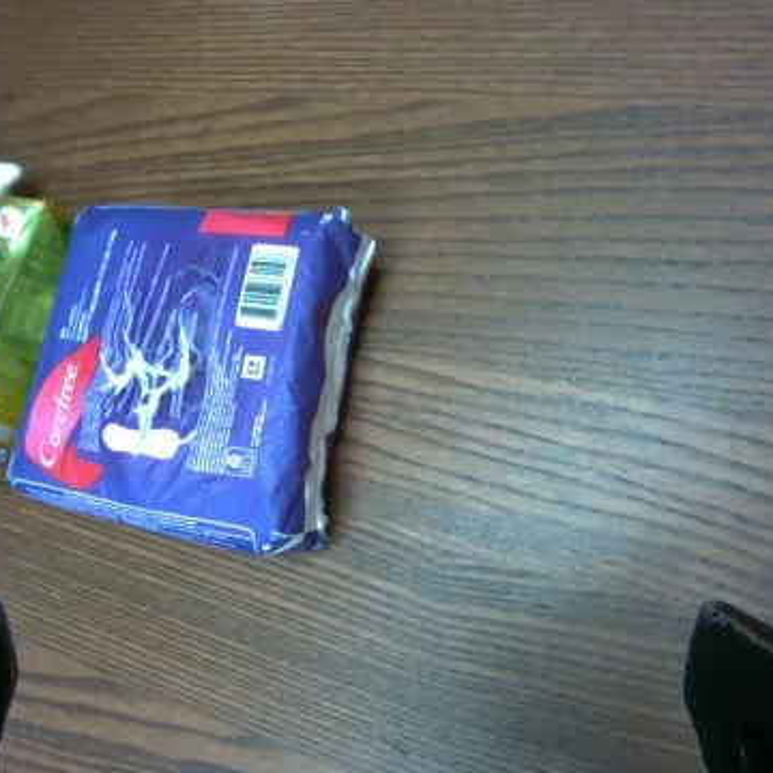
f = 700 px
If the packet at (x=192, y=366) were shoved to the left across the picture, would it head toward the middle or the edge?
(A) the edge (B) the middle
(A) the edge
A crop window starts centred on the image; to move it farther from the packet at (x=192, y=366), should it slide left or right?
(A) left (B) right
(B) right
